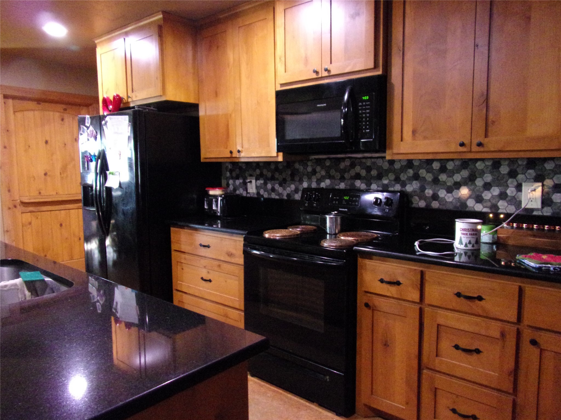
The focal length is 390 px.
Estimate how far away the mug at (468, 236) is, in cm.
201.3
